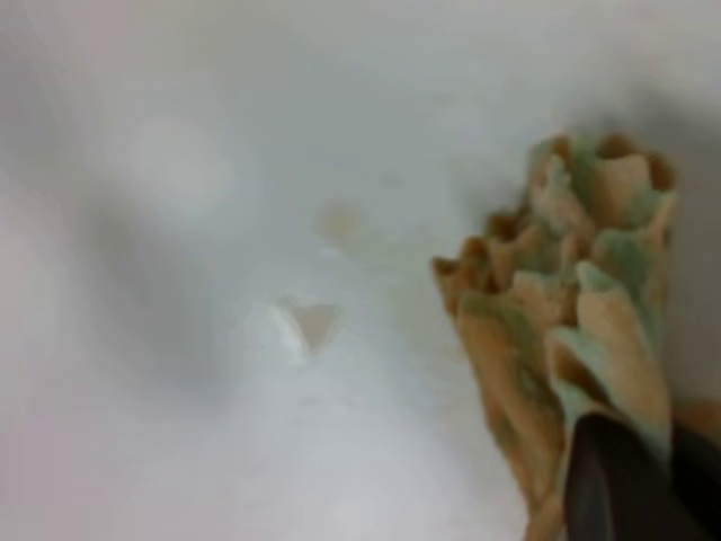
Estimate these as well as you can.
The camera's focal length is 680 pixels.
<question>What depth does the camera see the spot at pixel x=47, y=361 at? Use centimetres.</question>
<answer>Along the camera's viewing axis, the spot at pixel x=47, y=361 is 20.2 cm out.</answer>
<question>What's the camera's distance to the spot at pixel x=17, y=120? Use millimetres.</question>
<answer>From the viewpoint of this photo, the spot at pixel x=17, y=120 is 182 mm away.</answer>
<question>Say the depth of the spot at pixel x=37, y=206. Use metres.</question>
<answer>The spot at pixel x=37, y=206 sits 0.187 m from the camera.</answer>
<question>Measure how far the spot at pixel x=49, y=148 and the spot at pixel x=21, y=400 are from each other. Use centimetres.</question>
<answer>The spot at pixel x=49, y=148 and the spot at pixel x=21, y=400 sit about 8.0 cm from each other.</answer>
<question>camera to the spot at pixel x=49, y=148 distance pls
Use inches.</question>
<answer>Seen from the camera, the spot at pixel x=49, y=148 lies at a depth of 7.1 in.</answer>
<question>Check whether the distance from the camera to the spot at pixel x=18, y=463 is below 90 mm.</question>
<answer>no</answer>
